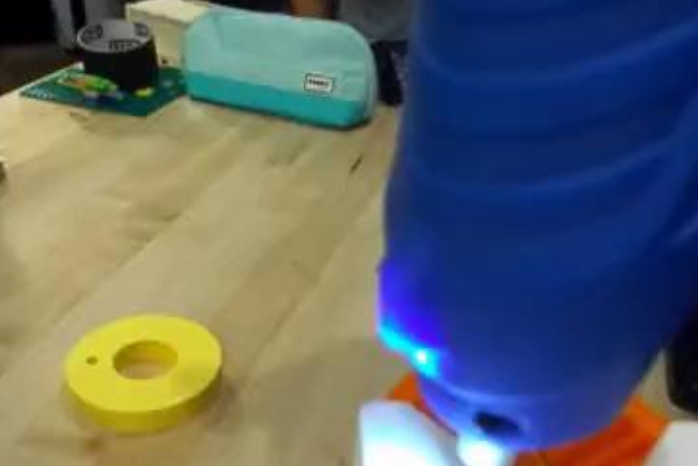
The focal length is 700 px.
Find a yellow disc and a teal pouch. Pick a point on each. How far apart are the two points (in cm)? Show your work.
Yellow disc: pixel (145, 360), depth ~ 43.2 cm
Teal pouch: pixel (279, 64), depth ~ 76.4 cm
Offset in the image plane ~ 30.6 cm
Depth offset = 76.4 - 43.2 = 33.2 cm
Straight-line distance = sqrt(offset in the image plane**2 + depth offset**2) = sqrt(30.6**2 + 33.2**2) = 45.2 cm
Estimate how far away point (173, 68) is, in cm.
88.6
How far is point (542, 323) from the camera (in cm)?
11.2
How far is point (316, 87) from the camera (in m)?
0.754
